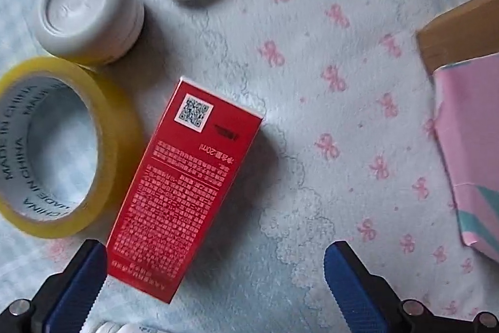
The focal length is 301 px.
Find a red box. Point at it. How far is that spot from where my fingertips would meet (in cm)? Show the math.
Where the fingertips would meet: pixel (216, 247), depth ≈ 12.9 cm
Red box: pixel (187, 185), depth ≈ 13.3 cm
Forward = object depth − fingertip depth = 13.3 − 12.9 = 0.4 cm
Right of the fingertips ≈ -1.3 cm
Down from the fingertips ≈ -2.7 cm
Straight-line distance = √(forward² + right² + down²) = √(0.4² + (-1.3)² + (-2.7)²) = 3.0 cm
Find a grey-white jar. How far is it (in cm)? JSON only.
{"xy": [89, 11], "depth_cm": 11.9}
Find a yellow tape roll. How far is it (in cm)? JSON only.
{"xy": [55, 148], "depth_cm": 17.3}
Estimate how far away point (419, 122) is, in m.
0.159
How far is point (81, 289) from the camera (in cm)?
8.3
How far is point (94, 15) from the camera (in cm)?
12.0
